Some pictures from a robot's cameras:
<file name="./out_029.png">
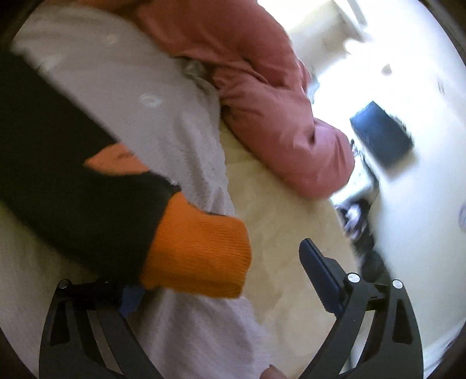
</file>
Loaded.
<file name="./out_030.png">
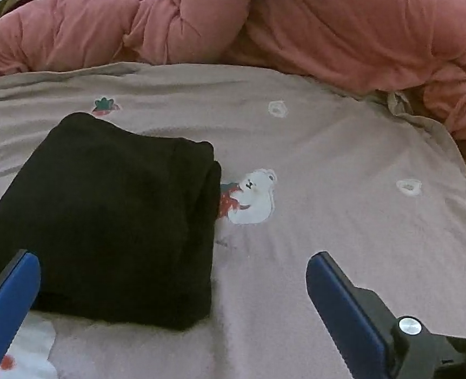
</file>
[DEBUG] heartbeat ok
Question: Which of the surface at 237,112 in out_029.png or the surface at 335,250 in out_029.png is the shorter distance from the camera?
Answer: surface at 237,112 in out_029.png

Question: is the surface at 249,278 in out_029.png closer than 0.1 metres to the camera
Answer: No.

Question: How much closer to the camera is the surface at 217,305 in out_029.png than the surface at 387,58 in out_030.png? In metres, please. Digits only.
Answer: 0.368

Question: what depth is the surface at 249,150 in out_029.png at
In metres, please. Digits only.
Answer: 0.363

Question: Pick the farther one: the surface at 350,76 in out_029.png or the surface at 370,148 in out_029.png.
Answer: surface at 350,76 in out_029.png

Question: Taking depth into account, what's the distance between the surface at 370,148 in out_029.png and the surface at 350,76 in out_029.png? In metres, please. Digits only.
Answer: 1.458

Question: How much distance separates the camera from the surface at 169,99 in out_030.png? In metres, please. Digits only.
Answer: 0.533

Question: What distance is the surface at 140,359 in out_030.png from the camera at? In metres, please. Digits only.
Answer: 0.197

